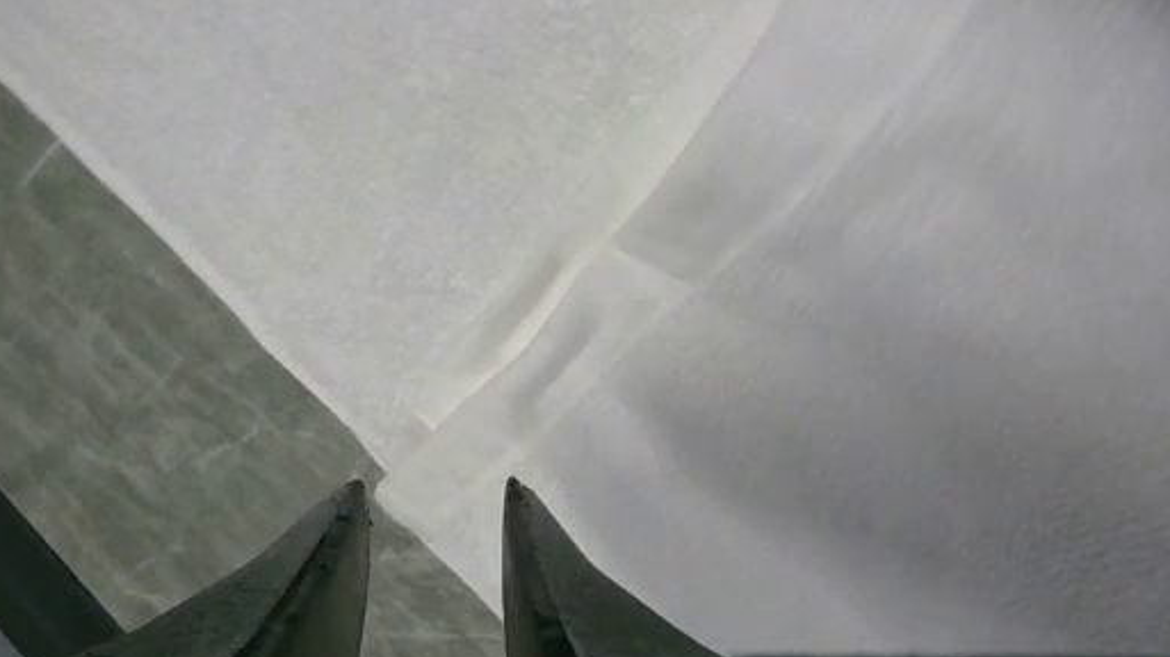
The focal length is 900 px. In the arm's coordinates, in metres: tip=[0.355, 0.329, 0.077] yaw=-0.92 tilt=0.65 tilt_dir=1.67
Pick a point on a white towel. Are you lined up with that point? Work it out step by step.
White towel: pixel (849, 402)
Spot straight below the gripper: (576, 371)
Error right in the image ≈ 0.053 m
Error up in the image ≈ 0.010 m (measured parallel to the ground, though from here the point appears below the landing spot)
Image right, in the arm's axes = (cos(yaw), sin(yaw)) = (cos(-0.92), sin(-0.92)) = (0.606, -0.796)
Image up, in the arm's axes = (-sin(yaw), cos(yaw)) = (0.796, 0.606)
Move = error right × image right + error up × image up = 0.053 × (0.606, -0.796) + 0.010 × (0.796, 0.606) = (0.040, -0.036) m
New position = tip + move = (0.355, 0.329) + (0.040, -0.036) = (0.395, 0.293) m
Distance to move = √(0.040² + (-0.036)²) = 0.054 m
Lined up (within 0.02 m)? 0.054 ≥ 0.02, so no
